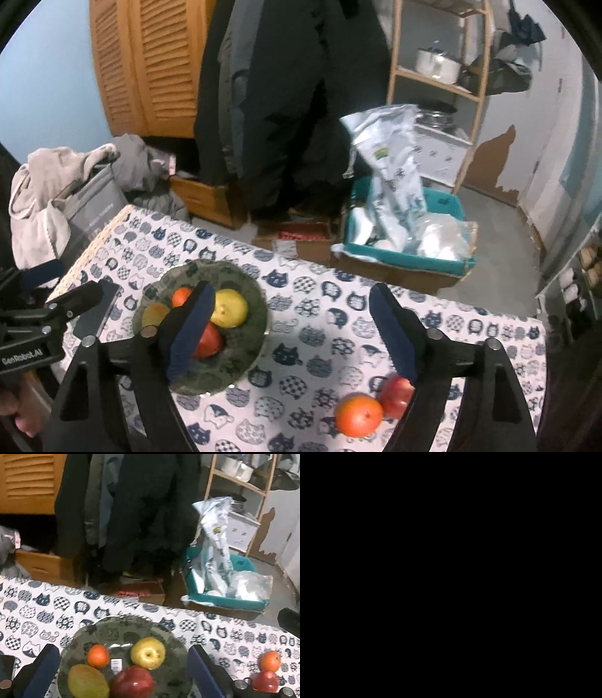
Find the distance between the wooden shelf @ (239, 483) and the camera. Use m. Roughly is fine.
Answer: 0.67 metres
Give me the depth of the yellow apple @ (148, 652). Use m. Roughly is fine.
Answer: 0.30 metres
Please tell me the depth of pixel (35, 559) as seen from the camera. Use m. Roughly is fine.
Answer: 0.76 metres
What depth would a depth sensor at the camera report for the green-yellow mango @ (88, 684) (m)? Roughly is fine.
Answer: 0.24 metres
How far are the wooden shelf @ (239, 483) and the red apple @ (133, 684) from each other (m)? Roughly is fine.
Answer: 0.83 metres
